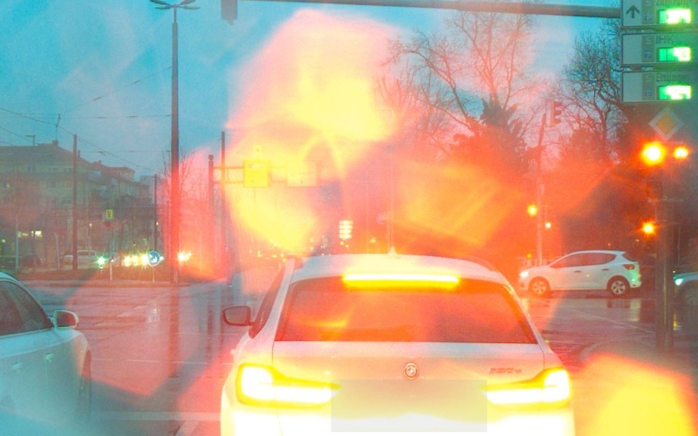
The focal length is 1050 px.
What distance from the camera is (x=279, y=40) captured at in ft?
225

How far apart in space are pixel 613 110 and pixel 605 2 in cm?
161

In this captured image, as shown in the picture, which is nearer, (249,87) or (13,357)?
(13,357)

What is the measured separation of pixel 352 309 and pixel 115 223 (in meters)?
44.8

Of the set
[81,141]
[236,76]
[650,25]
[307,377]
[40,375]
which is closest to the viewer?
[307,377]

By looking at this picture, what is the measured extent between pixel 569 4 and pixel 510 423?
12783mm

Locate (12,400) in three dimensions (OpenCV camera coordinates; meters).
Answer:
(-1.96, 1.01, 6.06)

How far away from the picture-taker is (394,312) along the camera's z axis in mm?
4895

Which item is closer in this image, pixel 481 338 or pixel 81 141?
pixel 481 338

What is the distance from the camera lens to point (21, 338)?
6.66m

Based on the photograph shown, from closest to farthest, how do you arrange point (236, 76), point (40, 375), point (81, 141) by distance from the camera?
1. point (40, 375)
2. point (81, 141)
3. point (236, 76)

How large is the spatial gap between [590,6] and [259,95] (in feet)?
175

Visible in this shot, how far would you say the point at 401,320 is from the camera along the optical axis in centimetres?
490

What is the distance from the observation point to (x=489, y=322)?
192 inches

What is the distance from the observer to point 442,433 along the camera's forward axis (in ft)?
15.9

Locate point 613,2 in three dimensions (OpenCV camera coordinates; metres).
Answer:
(4.11, -3.20, 16.50)

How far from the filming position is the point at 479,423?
4.85 meters

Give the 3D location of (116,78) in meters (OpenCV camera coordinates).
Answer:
(-9.72, -5.56, 43.80)

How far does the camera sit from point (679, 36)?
16.4 metres

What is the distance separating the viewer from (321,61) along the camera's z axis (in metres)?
68.9

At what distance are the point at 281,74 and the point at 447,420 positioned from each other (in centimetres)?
6493

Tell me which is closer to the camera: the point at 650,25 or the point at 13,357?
the point at 13,357

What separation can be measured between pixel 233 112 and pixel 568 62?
175 ft
